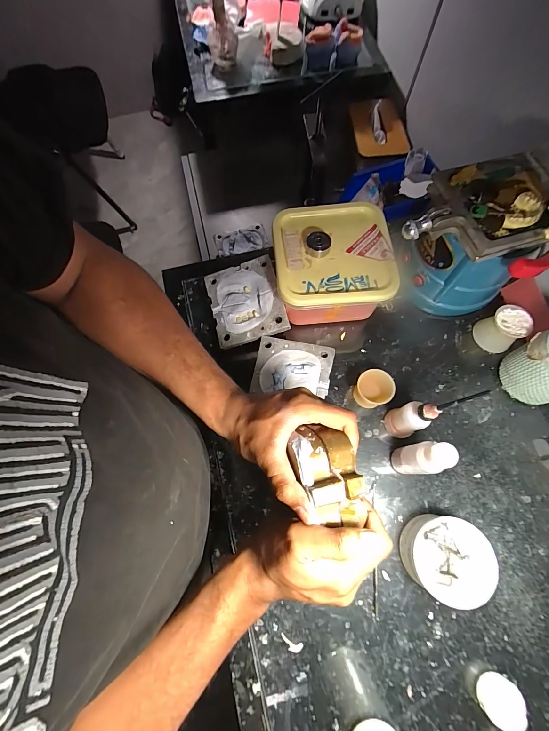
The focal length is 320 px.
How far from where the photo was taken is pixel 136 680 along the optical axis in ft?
0.742

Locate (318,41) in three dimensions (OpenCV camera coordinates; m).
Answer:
(0.101, -0.735, 0.714)

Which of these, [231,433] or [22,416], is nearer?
[22,416]

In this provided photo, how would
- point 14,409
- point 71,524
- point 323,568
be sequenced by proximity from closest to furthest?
point 14,409
point 71,524
point 323,568

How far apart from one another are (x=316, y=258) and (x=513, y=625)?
552 mm

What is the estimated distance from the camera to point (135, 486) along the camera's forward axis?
0.697 feet

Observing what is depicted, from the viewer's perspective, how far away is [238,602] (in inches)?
10.03

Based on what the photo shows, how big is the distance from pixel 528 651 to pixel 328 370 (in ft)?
1.403

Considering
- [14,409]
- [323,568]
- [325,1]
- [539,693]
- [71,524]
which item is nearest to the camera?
[14,409]

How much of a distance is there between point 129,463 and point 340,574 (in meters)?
0.175

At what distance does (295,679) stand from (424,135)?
1.137 metres

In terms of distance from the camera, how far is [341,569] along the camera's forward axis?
0.238 m

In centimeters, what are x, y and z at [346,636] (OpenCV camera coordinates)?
(9.0, 34.1, 39.7)

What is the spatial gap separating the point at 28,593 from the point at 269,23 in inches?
46.17

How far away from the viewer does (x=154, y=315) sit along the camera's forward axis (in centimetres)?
32.2

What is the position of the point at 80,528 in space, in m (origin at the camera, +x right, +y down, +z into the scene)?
(-0.112, 0.094, 0.182)

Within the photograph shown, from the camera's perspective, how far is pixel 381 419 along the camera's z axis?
0.485 metres

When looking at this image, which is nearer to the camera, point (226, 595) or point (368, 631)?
point (226, 595)

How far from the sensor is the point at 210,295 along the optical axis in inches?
20.26

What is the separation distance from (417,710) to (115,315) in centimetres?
56.6

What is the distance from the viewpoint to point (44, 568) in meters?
0.159

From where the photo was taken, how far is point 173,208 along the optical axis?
172.8 centimetres

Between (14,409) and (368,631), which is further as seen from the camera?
(368,631)
